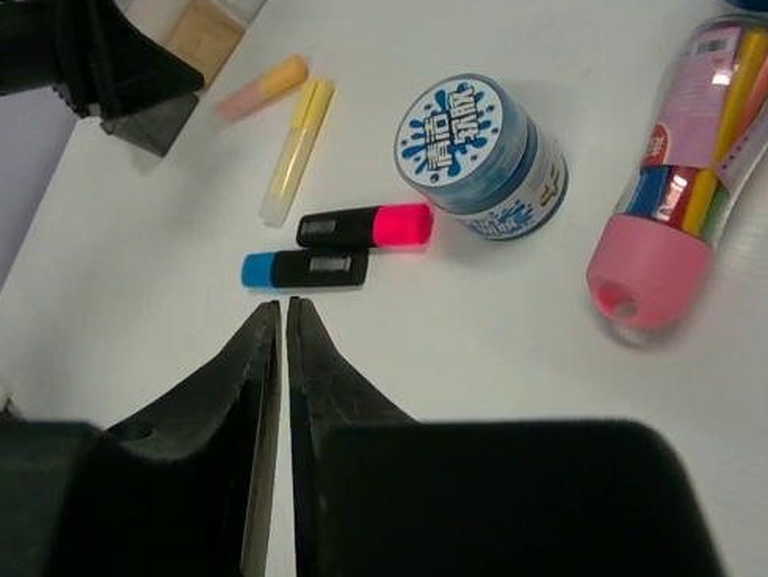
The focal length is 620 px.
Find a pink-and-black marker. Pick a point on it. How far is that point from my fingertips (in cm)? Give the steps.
Where the fingertips would meet: pixel (285, 312), depth ≈ 14.9 cm
Pink-and-black marker: pixel (400, 226), depth ≈ 36.9 cm
Ahead = object depth − fingertip depth = 36.9 − 14.9 = 22.0 cm
Right of the fingertips ≈ 6.1 cm
Down from the fingertips ≈ -2.2 cm
Distance = √(ahead² + right² + down²) = √(22.0² + 6.1² + (-2.2)²) = 22.9 cm
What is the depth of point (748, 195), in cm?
26.3
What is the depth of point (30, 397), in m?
0.645
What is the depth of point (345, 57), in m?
0.485
